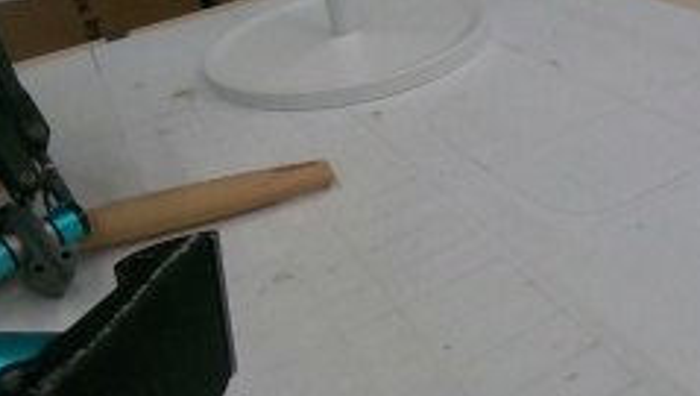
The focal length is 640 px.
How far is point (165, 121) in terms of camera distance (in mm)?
437

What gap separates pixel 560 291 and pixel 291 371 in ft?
0.332

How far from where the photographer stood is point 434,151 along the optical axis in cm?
33.3

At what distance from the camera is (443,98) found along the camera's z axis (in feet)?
1.259

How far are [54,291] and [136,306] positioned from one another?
9.41 inches

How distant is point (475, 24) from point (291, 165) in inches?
7.87

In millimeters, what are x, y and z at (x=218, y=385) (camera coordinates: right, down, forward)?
(-17, 25, 88)

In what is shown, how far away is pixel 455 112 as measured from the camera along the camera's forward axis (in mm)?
364

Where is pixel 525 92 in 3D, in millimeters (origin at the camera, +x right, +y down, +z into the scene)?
(104, -62, 368)

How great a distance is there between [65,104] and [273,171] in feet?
0.822

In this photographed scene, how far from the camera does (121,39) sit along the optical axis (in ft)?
2.003

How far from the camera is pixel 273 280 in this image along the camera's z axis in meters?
0.271

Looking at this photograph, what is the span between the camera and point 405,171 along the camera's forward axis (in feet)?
1.055

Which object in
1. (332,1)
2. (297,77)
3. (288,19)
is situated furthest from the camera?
(288,19)

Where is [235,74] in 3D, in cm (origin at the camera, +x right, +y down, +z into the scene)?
(-7.5, -8.3, 45.7)

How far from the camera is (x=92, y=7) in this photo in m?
2.010

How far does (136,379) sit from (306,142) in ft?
1.000

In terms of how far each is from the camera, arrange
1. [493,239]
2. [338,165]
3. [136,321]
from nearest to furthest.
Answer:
[136,321] → [493,239] → [338,165]

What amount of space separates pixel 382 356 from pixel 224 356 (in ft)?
0.455

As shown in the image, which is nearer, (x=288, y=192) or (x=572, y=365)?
(x=572, y=365)

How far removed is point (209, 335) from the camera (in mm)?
85

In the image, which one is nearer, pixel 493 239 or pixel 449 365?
pixel 449 365

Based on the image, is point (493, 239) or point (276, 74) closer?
point (493, 239)
